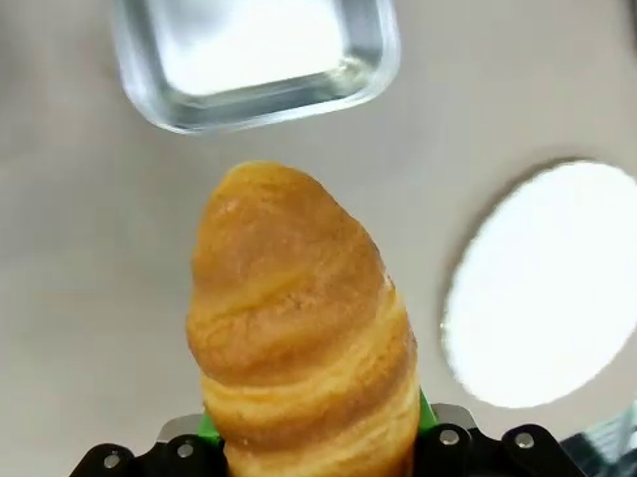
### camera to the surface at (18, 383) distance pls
Approximately 29.9 cm

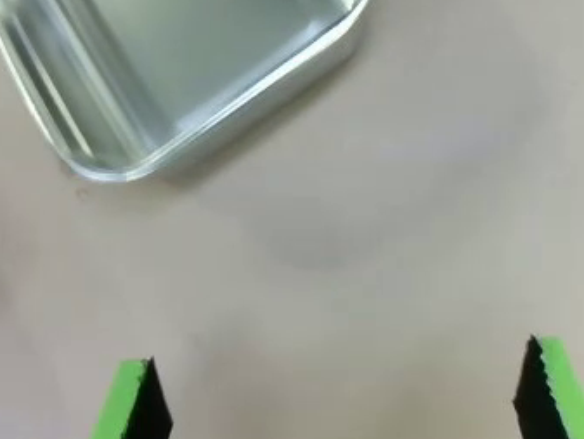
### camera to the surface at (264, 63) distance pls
Approximately 24.8 cm

